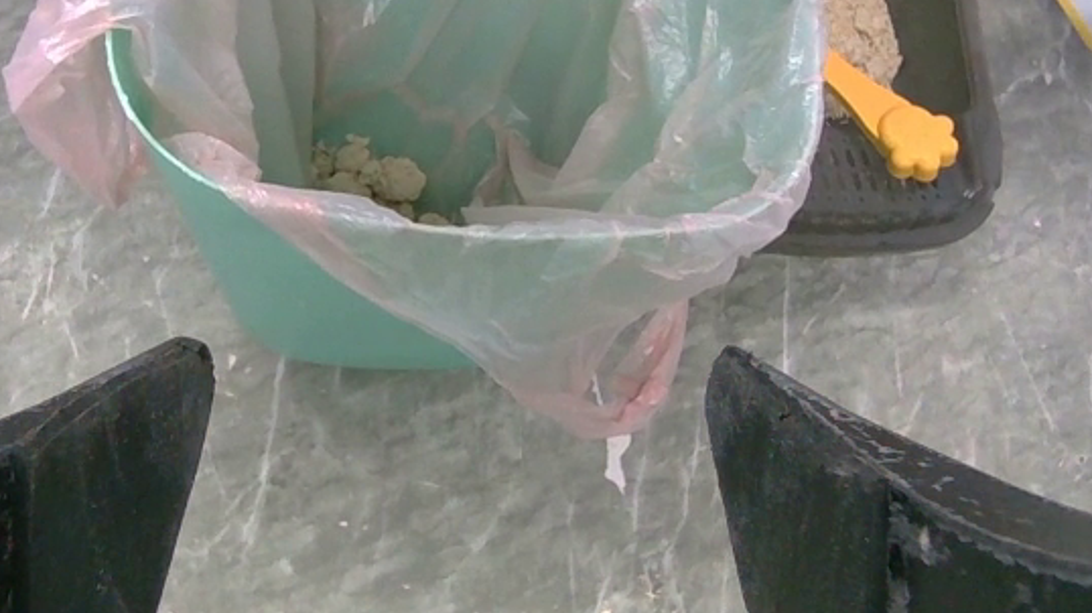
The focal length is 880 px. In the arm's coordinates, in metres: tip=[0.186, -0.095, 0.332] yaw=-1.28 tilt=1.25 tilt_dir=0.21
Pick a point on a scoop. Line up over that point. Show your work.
Scoop: at (906, 130)
Going straight down, the gripper lands at: (330, 502)
Offset right in the image ≈ 0.294 m
Offset up in the image ≈ 0.197 m
Image right, in the arm's axes = (cos(yaw), sin(yaw)) = (cos(-1.28), sin(-1.28)) = (0.287, -0.958)
Image up, in the arm's axes = (-sin(yaw), cos(yaw)) = (0.958, 0.287)
Move = offset right * image right + offset up * image up = 0.294 * (0.287, -0.958) + 0.197 * (0.958, 0.287) = (0.273, -0.225) m
Goal = tip + move = (0.186, -0.095) + (0.273, -0.225) = (0.459, -0.320) m
Distance to move = sqrt(0.273^2 + (-0.225)^2) = 0.354 m
Lined up already (within 0.02 m)? 0.354 >= 0.02, so no
